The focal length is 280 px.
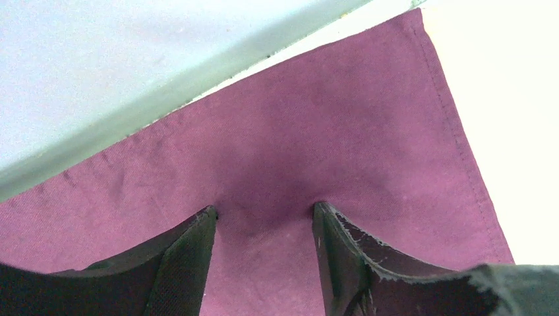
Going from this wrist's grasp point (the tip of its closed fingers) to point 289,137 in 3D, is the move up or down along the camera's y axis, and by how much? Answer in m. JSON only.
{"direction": "up", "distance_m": 0.036}

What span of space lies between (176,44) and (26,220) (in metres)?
0.125

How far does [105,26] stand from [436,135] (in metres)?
0.176

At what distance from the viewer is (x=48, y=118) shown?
0.463ft

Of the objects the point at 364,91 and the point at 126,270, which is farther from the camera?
the point at 364,91

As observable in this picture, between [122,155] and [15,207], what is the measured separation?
6.5 centimetres

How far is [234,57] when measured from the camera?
0.142m

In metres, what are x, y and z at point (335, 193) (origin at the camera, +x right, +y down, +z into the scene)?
(0.027, 0.018, 0.152)

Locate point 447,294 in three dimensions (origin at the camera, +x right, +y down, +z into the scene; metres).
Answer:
(0.024, 0.020, 0.041)

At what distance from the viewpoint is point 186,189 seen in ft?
0.493

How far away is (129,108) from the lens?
0.143m

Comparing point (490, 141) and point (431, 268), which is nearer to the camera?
point (431, 268)

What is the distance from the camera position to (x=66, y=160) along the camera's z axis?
5.86 inches

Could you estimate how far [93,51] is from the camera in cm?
13.8

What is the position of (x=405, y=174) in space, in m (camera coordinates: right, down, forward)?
(0.065, 0.008, 0.152)

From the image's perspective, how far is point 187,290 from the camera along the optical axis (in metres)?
0.098

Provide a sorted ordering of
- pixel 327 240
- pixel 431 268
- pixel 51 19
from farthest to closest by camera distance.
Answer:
pixel 51 19, pixel 327 240, pixel 431 268

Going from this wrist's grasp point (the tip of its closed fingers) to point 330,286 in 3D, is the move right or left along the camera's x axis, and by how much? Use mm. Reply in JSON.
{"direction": "right", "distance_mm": 26}

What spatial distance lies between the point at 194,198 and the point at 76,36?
0.099 m

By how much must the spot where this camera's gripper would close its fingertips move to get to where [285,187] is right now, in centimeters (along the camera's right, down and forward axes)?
(0.9, -1.0, 0.3)

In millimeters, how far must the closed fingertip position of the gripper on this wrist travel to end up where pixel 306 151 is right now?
35

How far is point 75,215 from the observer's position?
15.1cm

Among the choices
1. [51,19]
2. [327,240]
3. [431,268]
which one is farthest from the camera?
[51,19]

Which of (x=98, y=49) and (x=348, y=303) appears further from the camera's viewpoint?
(x=98, y=49)

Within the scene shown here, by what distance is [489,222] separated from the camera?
0.156m

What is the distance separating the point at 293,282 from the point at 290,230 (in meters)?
0.031

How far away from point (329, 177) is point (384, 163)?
0.099 ft
